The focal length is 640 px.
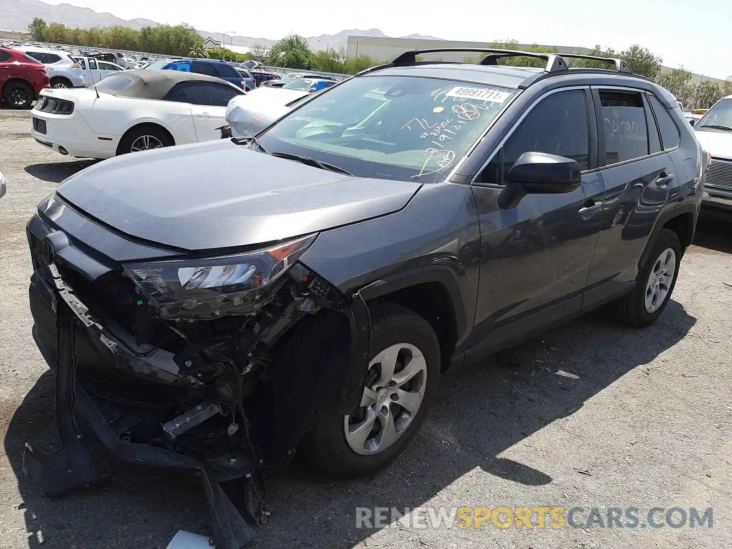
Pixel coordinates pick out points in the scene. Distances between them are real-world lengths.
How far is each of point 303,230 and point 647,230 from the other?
305 centimetres

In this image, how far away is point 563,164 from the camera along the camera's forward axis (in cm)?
304

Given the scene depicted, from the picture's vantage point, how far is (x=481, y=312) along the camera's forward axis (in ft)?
10.9

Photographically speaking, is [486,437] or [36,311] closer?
[36,311]

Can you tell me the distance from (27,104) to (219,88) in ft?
33.8

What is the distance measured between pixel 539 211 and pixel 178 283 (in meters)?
2.04

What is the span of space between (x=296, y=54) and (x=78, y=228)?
6905cm

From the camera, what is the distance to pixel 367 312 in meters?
2.59

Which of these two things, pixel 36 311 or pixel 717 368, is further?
pixel 717 368

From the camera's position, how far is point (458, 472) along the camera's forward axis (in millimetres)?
3162

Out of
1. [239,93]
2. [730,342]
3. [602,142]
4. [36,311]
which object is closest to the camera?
[36,311]

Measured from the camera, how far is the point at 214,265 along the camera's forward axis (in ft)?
7.72

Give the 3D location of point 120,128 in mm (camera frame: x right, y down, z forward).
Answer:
(-3297, -1957, 8539)

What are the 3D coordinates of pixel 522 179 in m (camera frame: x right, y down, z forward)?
(0.76, -0.46, 3.09)

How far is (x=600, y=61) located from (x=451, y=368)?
9.96ft

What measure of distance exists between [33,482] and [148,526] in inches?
23.2

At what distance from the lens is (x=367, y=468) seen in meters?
2.96

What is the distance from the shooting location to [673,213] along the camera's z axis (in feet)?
15.8

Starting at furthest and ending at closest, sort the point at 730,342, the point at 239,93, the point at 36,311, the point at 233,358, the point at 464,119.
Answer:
the point at 239,93 → the point at 730,342 → the point at 464,119 → the point at 36,311 → the point at 233,358

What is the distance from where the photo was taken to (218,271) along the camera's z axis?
7.68ft

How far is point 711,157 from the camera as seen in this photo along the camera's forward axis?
8438mm

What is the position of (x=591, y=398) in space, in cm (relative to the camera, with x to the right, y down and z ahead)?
(144, 79, 406)

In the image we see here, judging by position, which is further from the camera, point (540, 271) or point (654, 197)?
point (654, 197)
